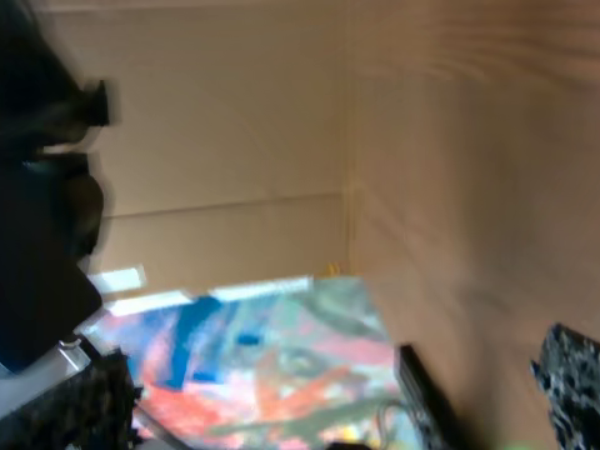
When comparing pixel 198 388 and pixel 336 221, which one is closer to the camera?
pixel 336 221

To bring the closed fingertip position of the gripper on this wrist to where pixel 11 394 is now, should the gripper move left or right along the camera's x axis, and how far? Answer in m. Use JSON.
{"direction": "left", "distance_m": 0.216}

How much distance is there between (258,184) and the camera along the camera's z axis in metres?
0.873

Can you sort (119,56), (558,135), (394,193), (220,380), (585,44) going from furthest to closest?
(220,380), (119,56), (394,193), (558,135), (585,44)

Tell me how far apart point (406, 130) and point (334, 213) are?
409 mm

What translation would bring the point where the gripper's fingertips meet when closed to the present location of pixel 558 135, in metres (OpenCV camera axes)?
(0.167, -0.094, 0.165)

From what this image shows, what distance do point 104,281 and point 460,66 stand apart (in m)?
0.847

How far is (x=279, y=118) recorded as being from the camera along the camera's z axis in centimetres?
82.5

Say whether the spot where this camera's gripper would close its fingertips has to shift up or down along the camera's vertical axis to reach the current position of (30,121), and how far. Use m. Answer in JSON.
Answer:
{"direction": "up", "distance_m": 0.083}

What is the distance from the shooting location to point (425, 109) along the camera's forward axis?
18.15 inches

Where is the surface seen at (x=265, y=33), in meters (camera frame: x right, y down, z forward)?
(-0.064, -0.362, 0.765)

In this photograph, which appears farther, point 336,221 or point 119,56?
point 336,221

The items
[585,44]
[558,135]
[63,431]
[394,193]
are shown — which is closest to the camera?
[63,431]

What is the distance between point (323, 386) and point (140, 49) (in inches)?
35.96

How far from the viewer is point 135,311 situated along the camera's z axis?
959 millimetres

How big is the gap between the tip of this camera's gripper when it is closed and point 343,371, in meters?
1.067

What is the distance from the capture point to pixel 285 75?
0.797m

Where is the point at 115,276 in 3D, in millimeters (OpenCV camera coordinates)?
(-408, 115, 920)

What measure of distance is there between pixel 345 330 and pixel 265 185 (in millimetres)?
441

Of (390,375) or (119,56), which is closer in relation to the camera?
(119,56)

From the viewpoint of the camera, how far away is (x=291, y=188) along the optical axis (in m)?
0.884

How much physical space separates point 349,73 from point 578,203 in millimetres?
602

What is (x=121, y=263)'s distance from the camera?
909mm

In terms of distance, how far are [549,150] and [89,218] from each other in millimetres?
325

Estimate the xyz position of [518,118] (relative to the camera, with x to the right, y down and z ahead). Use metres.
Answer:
(0.166, -0.081, 0.298)

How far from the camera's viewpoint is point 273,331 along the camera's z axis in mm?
1026

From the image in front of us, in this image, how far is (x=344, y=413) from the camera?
1146 millimetres
